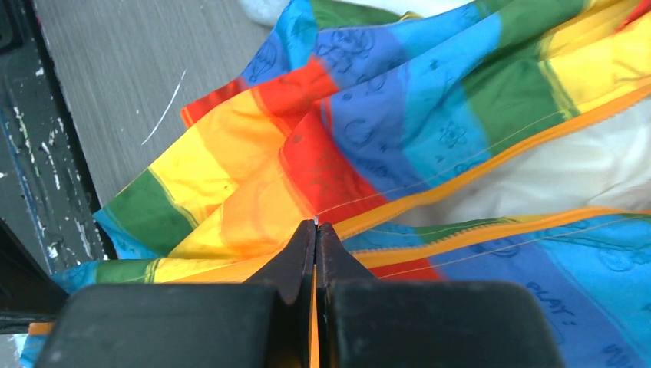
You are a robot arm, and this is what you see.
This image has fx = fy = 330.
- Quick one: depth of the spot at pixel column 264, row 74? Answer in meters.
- 0.286 meters
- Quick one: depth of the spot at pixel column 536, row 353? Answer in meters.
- 0.030 meters
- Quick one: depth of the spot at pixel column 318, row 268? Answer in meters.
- 0.092 meters
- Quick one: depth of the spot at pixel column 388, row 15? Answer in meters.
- 0.242 meters
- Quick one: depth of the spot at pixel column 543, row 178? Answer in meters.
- 0.233 meters
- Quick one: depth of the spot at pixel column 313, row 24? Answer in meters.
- 0.240 meters
